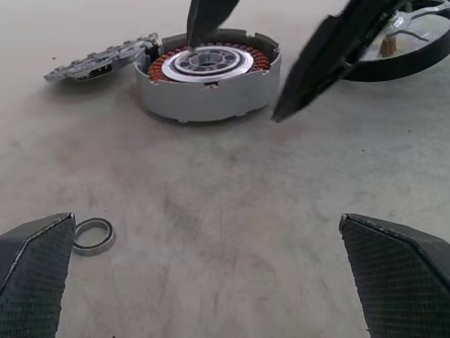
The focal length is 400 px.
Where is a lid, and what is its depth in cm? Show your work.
Pixel: (96, 59)
Endpoints: (53, 81), (157, 40)
Apparent size = √((157 − 53)² + (81 − 40)²) = 112 px
True size ≈ 8.0 cm
Distance from the camera = focal length × true size / apparent size = 400 × 8.0 / 112 = 28.6 cm
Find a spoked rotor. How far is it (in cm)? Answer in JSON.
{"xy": [420, 35], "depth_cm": 23.4}
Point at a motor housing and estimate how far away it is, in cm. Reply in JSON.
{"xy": [207, 75], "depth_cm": 23.2}
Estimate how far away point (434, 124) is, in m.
0.205
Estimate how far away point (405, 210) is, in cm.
16.0
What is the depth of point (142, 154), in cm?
21.4
